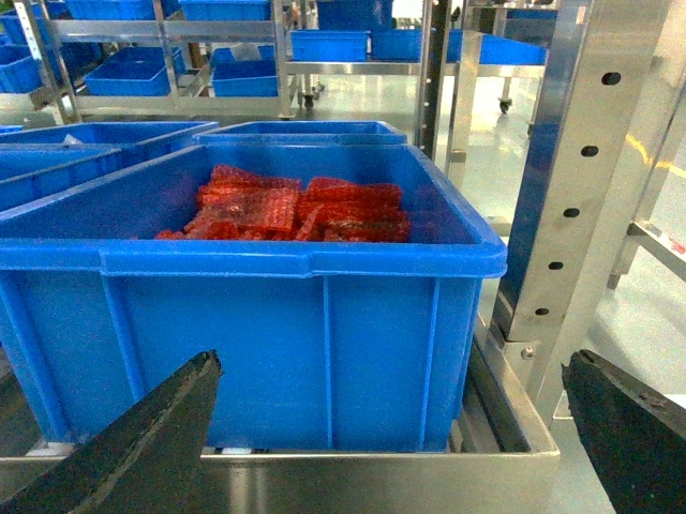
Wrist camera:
**From the wrist camera, does the large blue bin at (x=341, y=339) show up left or right of the gripper? Tell me briefly.**
Pretty sure it's left.

**Please report the distance between the lens and the large blue bin at (x=341, y=339). [centimeters] Roughly is fine. Tell me briefly.**
The depth is 27cm.

